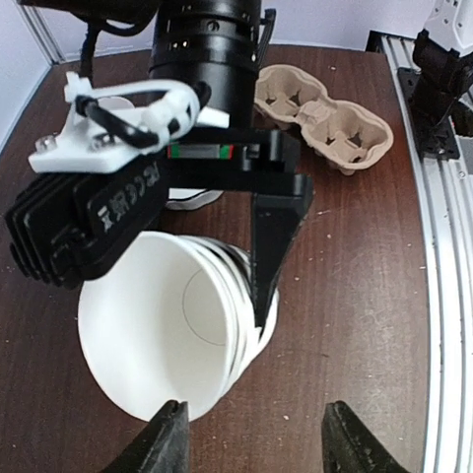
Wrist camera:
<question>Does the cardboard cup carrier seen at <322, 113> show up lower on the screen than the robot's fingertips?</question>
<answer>No.</answer>
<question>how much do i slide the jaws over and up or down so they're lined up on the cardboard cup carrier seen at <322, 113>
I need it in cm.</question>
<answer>Jog 8.7 cm right and 7.8 cm up.</answer>
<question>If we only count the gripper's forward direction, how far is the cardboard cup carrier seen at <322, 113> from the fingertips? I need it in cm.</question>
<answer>About 37.6 cm along the axis.</answer>
